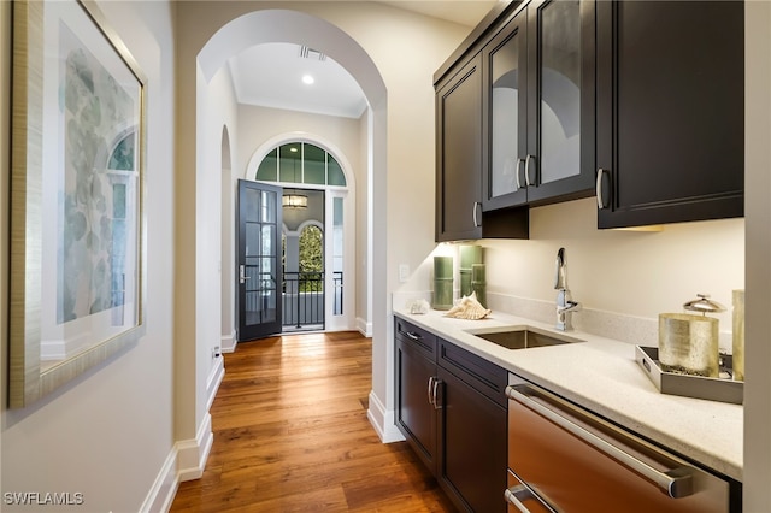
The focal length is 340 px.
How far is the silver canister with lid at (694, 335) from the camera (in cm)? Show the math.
Edge pixels: (698, 294), (698, 375)
Real span ≈ 21.7 cm
Apparent span = 375 - 294 = 81 px
Depth = focal length · real span / apparent span = 340 · 21.7 / 81 = 91.1 cm
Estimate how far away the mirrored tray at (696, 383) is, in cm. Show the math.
Edge pixels: (636, 362), (742, 402)
Real span ≈ 28.9 cm
Apparent span = √((742 - 636)² + (402 - 362)²) = 113 px
Depth = focal length · real span / apparent span = 340 · 28.9 / 113 = 87.0 cm
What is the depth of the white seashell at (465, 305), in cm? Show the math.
Edge pixels: (445, 313), (490, 313)
Real span ≈ 26.8 cm
Apparent span = 490 - 445 = 45 px
Depth = focal length · real span / apparent span = 340 · 26.8 / 45 = 202.5 cm
